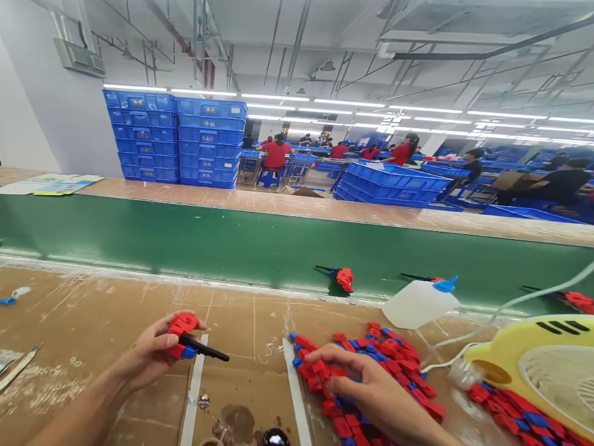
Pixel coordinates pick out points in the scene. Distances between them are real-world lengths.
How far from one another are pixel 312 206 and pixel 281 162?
2622 mm

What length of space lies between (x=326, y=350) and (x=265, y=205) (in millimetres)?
948

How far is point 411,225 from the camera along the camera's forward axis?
4.617 feet

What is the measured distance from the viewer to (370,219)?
1298 millimetres

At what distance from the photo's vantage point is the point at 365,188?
5.867ft

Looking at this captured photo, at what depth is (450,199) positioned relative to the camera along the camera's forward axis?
6379 millimetres

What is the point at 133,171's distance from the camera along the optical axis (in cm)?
110.9

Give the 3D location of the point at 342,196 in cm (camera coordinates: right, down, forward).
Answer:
(39.5, -33.6, 209.5)

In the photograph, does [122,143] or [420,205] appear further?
[420,205]

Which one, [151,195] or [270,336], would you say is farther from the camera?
[151,195]

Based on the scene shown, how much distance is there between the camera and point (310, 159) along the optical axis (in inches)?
144.41

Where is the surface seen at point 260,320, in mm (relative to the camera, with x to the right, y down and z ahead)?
(-83, 298, 453)

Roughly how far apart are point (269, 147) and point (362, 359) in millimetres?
3752

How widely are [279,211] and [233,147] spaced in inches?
26.35

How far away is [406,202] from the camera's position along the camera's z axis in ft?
6.15

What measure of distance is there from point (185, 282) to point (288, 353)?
12.15 inches

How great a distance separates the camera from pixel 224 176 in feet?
4.39

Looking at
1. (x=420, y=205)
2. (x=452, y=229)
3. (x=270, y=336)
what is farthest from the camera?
(x=420, y=205)

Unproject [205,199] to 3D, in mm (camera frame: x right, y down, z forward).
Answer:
(-522, -185, 1046)

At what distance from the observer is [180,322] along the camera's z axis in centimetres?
26.5

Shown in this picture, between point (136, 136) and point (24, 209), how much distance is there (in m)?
1.19

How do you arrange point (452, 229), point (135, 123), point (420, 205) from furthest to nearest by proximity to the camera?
1. point (420, 205)
2. point (452, 229)
3. point (135, 123)

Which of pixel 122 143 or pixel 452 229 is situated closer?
pixel 122 143
